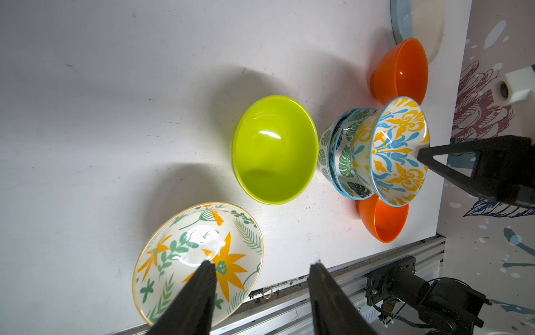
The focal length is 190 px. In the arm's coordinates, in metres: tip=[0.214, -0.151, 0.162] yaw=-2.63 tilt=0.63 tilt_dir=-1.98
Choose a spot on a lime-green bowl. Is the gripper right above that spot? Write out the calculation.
Lime-green bowl: at (275, 135)
Where the gripper would land: (212, 209)
Gap right in the image ≈ 0.092 m
Gap up in the image ≈ 0.069 m
Image right, in the arm's axes = (cos(yaw), sin(yaw)) = (cos(-2.63), sin(-2.63)) = (-0.872, -0.490)
Image up, in the arm's axes = (-sin(yaw), cos(yaw)) = (0.490, -0.872)
Move = gap right × image right + gap up × image up = 0.092 × (-0.872, -0.490) + 0.069 × (0.490, -0.872) = (-0.046, -0.105) m
New position = tip + move = (0.214, -0.151) + (-0.046, -0.105) = (0.168, -0.256) m
Length of the move = √((-0.046)² + (-0.105)²) = 0.115 m
Lined up (within 0.02 m)? 0.115 ≥ 0.02, so no
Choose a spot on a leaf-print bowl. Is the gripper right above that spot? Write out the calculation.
Leaf-print bowl: at (212, 232)
Where the gripper would land: (212, 209)
Gap right in the image ≈ 0.010 m
Gap up in the image ≈ -0.040 m
Image right, in the arm's axes = (cos(yaw), sin(yaw)) = (cos(-2.63), sin(-2.63)) = (-0.872, -0.490)
Image up, in the arm's axes = (-sin(yaw), cos(yaw)) = (0.490, -0.872)
Move = gap right × image right + gap up × image up = 0.010 × (-0.872, -0.490) + (-0.040) × (0.490, -0.872) = (-0.028, 0.030) m
New position = tip + move = (0.214, -0.151) + (-0.028, 0.030) = (0.186, -0.121) m
Length of the move = √((-0.028)² + 0.030²) = 0.041 m
Lined up (within 0.02 m)? 0.041 ≥ 0.02, so no
